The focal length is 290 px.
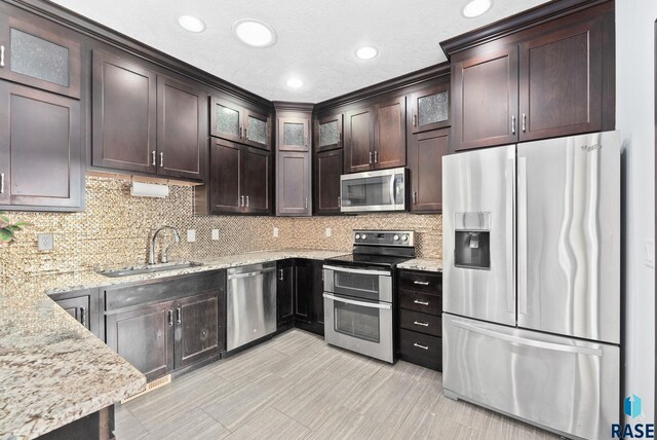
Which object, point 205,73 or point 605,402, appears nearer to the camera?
point 605,402

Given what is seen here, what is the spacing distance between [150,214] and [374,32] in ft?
7.99

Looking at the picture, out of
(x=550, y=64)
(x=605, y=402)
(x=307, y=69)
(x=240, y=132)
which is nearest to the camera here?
(x=605, y=402)

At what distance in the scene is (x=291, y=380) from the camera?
7.77ft

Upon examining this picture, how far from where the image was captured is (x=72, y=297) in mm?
1784

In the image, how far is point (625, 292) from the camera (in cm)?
160

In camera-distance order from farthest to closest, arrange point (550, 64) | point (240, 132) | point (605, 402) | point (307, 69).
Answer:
point (240, 132) > point (307, 69) > point (550, 64) > point (605, 402)

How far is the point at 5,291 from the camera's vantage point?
1.63 metres

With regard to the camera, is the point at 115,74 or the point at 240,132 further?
the point at 240,132

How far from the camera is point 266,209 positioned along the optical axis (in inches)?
135

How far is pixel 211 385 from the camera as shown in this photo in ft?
7.55

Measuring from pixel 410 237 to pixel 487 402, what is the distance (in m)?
1.53

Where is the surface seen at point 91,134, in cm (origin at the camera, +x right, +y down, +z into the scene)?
(-167, -61, 207)

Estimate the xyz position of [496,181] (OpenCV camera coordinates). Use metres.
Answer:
(1.09, -0.25, 1.90)

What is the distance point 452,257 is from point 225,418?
188 centimetres

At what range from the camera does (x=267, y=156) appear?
135 inches

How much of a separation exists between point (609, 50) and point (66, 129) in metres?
3.48

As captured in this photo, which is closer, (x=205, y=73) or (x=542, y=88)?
(x=542, y=88)

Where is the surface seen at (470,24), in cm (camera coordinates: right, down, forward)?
(100, -137, 205)

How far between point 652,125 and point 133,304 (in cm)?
313

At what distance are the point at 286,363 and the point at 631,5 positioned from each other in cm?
332

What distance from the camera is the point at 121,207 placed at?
8.20 feet

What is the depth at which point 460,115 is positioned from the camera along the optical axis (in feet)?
7.43
